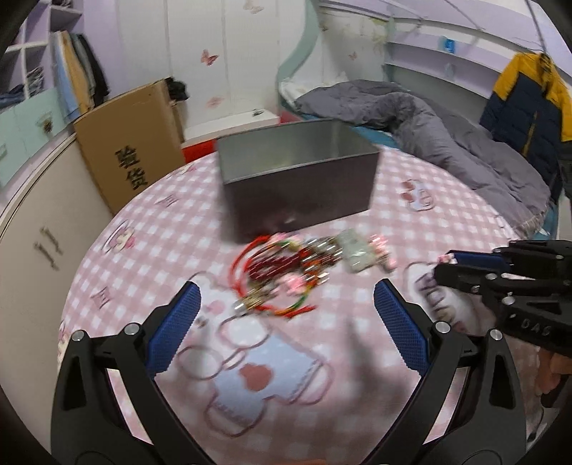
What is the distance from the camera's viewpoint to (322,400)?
0.328 feet

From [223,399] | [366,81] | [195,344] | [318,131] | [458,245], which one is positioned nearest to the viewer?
[223,399]

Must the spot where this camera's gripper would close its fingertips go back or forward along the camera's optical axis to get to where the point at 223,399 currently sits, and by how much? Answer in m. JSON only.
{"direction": "back", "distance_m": 0.030}

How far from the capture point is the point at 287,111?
1477 mm

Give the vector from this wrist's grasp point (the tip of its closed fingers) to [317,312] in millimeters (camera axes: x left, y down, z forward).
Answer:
(-21, 30, 16)

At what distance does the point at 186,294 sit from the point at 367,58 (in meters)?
2.22

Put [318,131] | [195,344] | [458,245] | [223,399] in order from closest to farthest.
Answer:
[223,399] < [195,344] < [458,245] < [318,131]

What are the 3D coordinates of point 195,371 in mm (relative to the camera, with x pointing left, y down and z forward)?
(62, 101, 113)

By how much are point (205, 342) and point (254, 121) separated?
1423 millimetres

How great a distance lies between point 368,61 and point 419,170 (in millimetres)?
1953

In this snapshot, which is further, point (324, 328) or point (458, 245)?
point (458, 245)

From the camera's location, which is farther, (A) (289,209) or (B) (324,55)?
(B) (324,55)

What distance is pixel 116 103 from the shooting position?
580 mm

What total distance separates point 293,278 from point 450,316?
133 millimetres

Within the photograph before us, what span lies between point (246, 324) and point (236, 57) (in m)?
1.66

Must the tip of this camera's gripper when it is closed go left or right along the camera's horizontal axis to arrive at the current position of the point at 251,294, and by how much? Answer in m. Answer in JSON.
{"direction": "left", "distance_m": 0.027}

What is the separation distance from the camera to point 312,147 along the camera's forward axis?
254 mm

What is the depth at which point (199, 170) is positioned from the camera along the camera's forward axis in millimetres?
291

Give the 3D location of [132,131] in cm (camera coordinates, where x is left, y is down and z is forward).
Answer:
(65.2, -37.4, 69.8)

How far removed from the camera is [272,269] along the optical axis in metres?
0.16

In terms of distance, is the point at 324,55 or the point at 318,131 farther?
the point at 324,55

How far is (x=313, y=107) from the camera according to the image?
1.25 meters

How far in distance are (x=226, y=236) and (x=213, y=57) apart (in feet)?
5.09

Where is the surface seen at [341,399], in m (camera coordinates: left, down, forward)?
(-0.033, 0.109, 0.100)

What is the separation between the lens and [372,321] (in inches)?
5.40

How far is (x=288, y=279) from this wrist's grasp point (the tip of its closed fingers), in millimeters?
33

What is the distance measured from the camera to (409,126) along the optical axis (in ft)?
2.75
